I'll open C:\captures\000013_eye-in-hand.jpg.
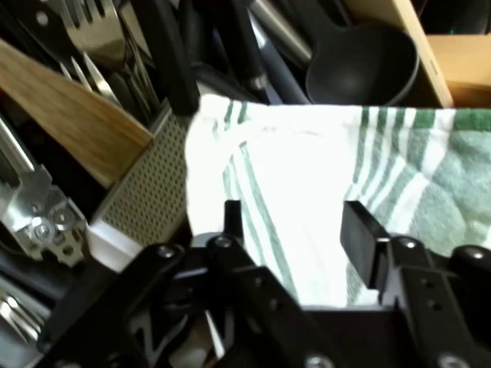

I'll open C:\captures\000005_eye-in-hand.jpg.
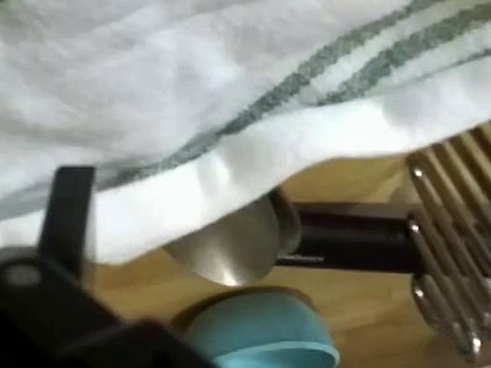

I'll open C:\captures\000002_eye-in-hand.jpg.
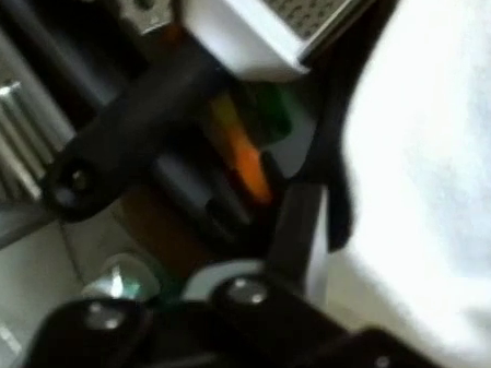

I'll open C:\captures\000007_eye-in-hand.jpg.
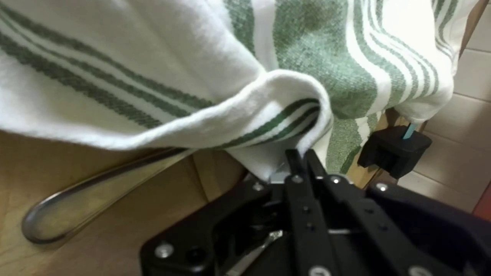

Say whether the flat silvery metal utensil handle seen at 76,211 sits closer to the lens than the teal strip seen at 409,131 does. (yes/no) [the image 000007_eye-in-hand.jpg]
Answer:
Yes
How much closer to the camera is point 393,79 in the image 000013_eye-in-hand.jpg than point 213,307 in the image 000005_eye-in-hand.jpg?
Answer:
102 millimeters
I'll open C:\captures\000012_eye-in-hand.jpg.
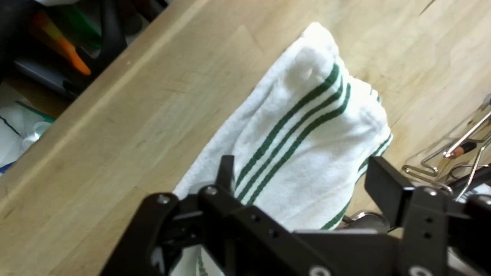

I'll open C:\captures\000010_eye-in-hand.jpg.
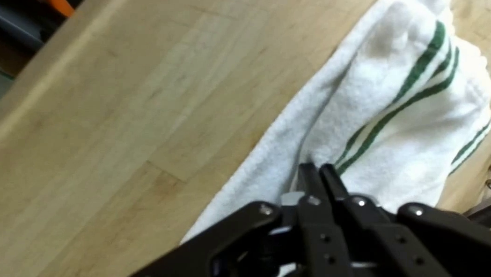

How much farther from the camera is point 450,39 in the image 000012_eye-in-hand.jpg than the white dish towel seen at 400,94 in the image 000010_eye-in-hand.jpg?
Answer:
88 millimeters
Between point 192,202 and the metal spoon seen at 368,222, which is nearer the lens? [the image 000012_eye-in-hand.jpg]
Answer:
Point 192,202
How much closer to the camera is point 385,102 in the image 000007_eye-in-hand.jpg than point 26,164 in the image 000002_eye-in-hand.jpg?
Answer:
175 millimeters
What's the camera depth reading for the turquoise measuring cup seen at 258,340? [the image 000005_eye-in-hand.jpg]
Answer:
Roughly 365 millimeters
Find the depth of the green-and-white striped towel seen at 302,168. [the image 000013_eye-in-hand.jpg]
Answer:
Roughly 211 millimeters
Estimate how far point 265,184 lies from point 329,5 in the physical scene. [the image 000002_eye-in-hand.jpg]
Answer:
Roughly 84 millimeters
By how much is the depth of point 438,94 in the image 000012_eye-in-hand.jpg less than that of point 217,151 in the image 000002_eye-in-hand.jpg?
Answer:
94 millimeters
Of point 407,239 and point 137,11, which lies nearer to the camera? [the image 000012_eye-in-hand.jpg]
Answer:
Point 407,239
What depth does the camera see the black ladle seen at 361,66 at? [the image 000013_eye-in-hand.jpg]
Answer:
Roughly 292 millimeters
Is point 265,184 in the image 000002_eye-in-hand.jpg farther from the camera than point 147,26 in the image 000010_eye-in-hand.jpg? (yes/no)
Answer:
Yes
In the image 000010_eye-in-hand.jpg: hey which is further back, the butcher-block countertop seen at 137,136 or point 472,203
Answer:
Point 472,203
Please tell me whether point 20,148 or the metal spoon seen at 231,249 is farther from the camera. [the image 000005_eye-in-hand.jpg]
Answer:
The metal spoon seen at 231,249
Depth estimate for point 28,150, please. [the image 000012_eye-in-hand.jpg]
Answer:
Roughly 139 millimeters
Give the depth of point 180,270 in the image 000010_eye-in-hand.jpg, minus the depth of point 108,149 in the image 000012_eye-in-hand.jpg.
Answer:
-51 millimeters
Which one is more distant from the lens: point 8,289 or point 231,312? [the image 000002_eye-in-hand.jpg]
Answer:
Point 8,289
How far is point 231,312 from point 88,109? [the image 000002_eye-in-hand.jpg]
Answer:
Roughly 260 millimeters
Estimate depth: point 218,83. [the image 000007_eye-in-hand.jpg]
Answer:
Roughly 116 millimeters
